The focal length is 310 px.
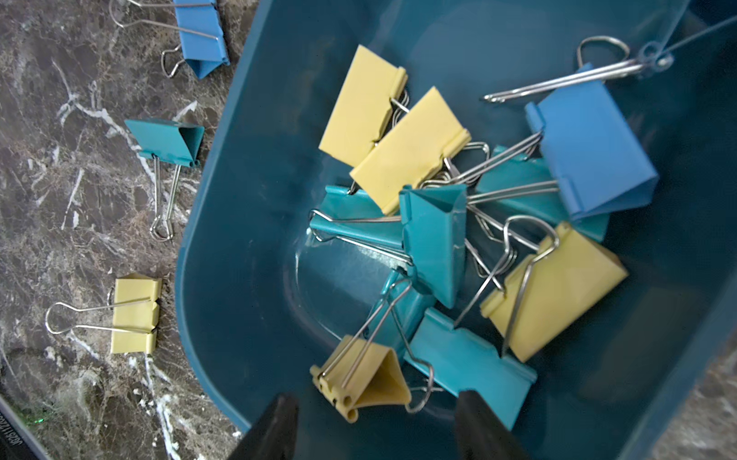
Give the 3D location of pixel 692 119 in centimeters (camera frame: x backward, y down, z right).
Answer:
(-11.3, -3.8, 12.1)

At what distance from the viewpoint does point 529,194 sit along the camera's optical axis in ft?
0.426

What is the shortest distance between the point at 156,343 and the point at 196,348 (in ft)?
0.453

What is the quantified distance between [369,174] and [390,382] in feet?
0.278

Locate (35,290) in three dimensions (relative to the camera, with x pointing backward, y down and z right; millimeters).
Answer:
(-283, 52, -306)

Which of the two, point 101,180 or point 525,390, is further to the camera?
point 101,180

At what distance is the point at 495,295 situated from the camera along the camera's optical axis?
0.437 ft

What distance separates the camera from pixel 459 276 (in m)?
0.139

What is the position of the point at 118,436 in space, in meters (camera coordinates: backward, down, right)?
(-0.245, 0.155, -0.200)

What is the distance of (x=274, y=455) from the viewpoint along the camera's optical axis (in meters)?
0.077

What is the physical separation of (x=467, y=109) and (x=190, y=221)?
13.6 cm

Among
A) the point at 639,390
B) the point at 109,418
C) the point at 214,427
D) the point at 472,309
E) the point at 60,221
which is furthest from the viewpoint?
the point at 60,221

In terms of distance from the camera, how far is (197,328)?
0.132m

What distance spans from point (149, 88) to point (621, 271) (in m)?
0.307

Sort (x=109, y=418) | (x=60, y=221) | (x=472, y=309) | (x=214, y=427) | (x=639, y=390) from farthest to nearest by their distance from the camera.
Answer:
(x=60, y=221)
(x=109, y=418)
(x=214, y=427)
(x=472, y=309)
(x=639, y=390)

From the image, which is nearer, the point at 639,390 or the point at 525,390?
the point at 639,390

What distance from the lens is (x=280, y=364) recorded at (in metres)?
0.149

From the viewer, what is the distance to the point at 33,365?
0.285 meters

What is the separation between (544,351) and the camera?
133 mm

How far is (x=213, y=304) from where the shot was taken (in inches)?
5.52

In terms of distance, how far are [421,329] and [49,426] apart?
361 mm

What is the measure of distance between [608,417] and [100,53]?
38.2 cm
